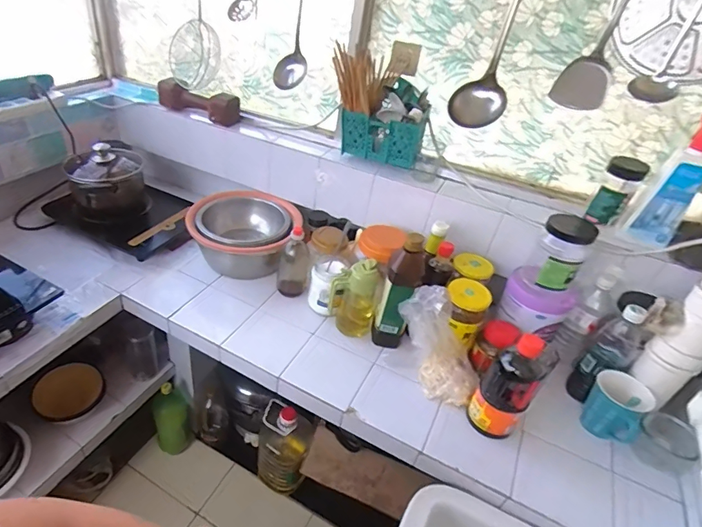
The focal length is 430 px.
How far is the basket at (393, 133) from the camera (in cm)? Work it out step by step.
Opposite edges: (399, 78), (399, 168)
Real size: about 20.8 cm
Apparent size = 168 - 78 = 90 px
Depth = focal length * real size / apparent size = 430 * 20.8 / 90 = 99.4 cm
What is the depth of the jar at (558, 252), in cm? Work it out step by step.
Opposite edges: (579, 216), (540, 288)
Real size: about 15.8 cm
Apparent size = sqrt((579 - 540)^2 + (288 - 216)^2) = 82 px
Depth = focal length * real size / apparent size = 430 * 15.8 / 82 = 82.9 cm
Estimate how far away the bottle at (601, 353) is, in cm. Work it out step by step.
Opposite edges: (647, 313), (567, 393)
Real size: about 21.9 cm
Apparent size = sqrt((647 - 567)^2 + (393 - 313)^2) = 113 px
Depth = focal length * real size / apparent size = 430 * 21.9 / 113 = 83.3 cm
